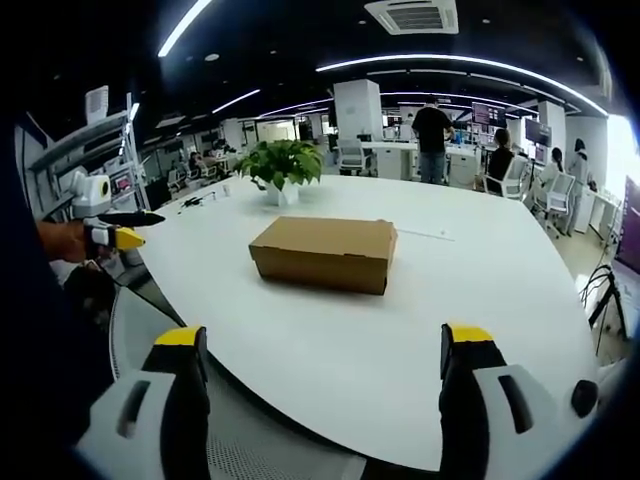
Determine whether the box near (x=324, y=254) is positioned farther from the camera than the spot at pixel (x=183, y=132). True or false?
false

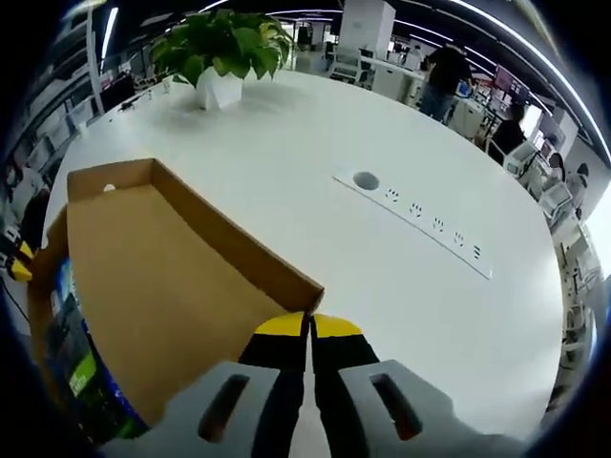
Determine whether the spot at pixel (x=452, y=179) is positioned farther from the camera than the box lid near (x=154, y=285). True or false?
true

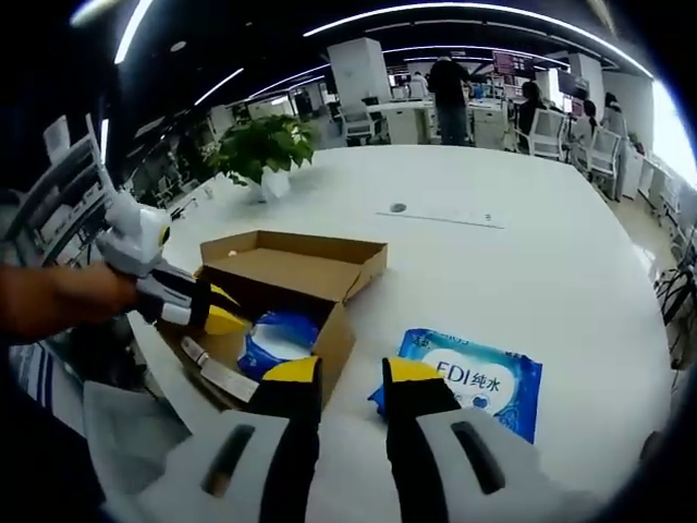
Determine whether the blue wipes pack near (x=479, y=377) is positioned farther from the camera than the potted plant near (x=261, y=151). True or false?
false

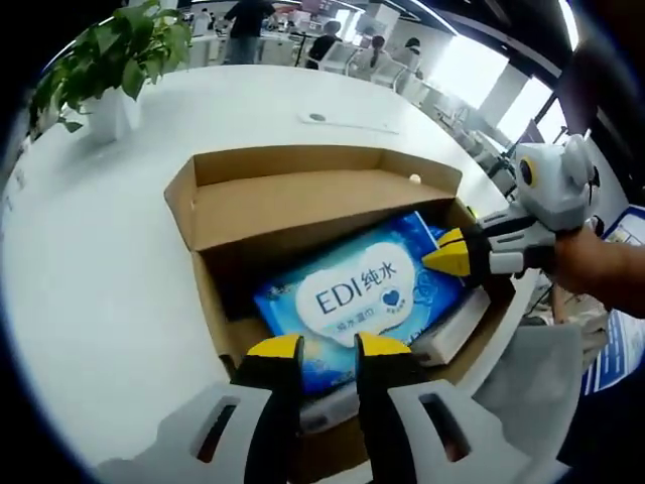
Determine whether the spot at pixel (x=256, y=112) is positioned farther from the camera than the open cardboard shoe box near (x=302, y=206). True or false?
true

